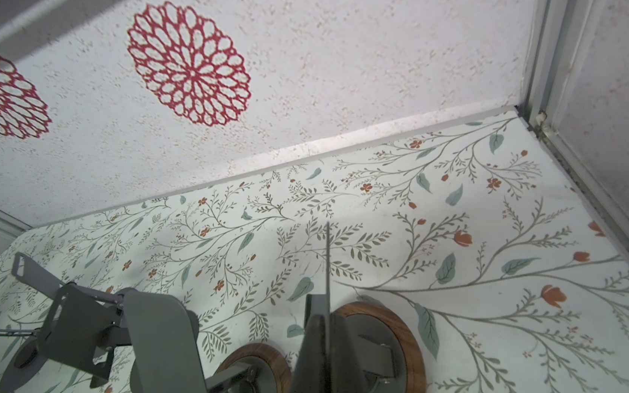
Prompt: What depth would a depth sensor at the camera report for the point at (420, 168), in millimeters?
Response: 317

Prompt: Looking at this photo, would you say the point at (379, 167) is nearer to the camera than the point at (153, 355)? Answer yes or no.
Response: No

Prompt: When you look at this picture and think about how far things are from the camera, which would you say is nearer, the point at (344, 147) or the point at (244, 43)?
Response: point at (244, 43)

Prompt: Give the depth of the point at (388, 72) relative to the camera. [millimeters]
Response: 342

